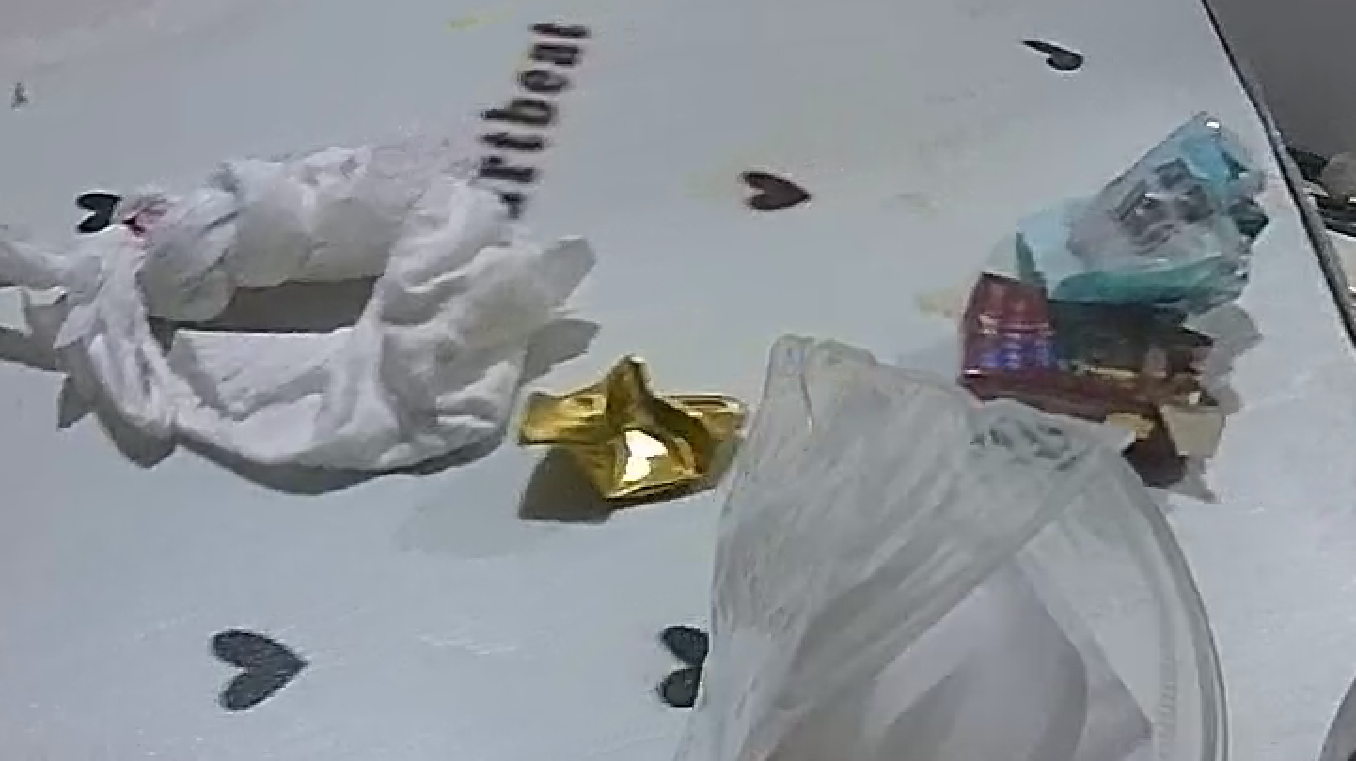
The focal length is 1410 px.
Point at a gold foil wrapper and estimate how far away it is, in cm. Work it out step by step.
Pixel: (627, 429)
Opposite edges: (598, 502), (650, 379)
Apparent size = √((650 − 598)² + (502 − 379)²) = 134 px
Physical size ≈ 4.1 cm
Depth = focal length × physical size / apparent size = 1410 × 4.1 / 134 = 43.1 cm
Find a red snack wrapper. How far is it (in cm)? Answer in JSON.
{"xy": [1074, 357], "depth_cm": 46.1}
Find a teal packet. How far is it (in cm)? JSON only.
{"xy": [1151, 230], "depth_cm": 46.1}
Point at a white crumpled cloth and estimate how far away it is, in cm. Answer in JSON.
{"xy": [296, 322], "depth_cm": 43.5}
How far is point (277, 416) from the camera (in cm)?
39.4
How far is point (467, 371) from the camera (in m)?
0.406
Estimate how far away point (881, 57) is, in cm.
63.9
